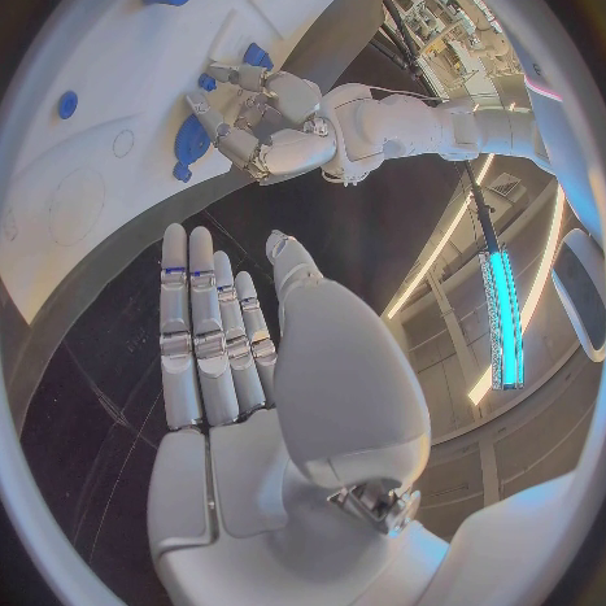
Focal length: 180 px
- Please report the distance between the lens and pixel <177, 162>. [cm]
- Relative to the camera, pixel <177, 162> sits at a depth of 16.7 centimetres.
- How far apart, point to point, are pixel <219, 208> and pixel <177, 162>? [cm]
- The Euclidean distance from pixel <219, 208> to pixel <177, 162> measures 83.3 centimetres.
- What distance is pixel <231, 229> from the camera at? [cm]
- The estimated depth of pixel <231, 229> from the camera is 95.1 centimetres.
